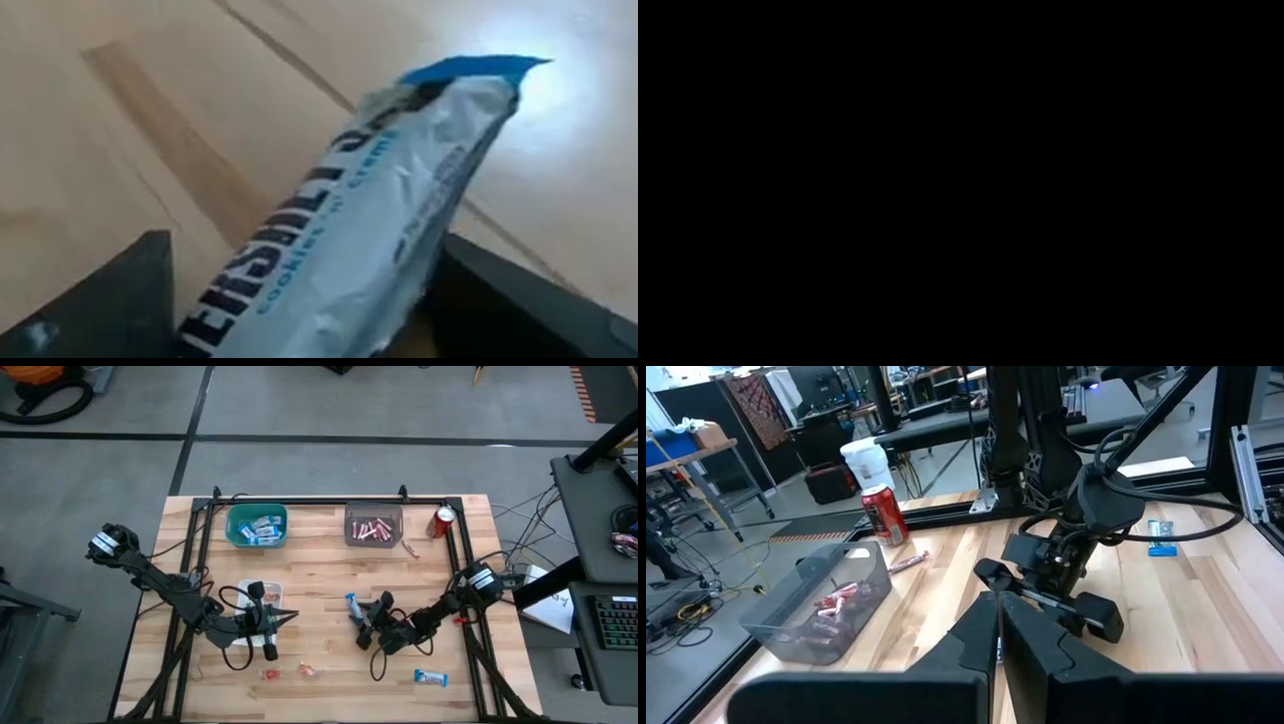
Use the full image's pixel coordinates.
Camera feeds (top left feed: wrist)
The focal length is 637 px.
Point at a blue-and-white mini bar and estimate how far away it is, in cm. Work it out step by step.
Position in the image: (360, 271)
Opposite edges: (264, 226), (402, 328)
Size in the image = √((402 - 264)² + (328 - 226)²) = 172 px
Actual size ≈ 2.4 cm
Distance from the camera = focal length × actual size / size in the image = 637 × 2.4 / 172 = 8.9 cm
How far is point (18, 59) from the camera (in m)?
0.137
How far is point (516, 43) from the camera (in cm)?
14.9
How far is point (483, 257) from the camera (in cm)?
9.5
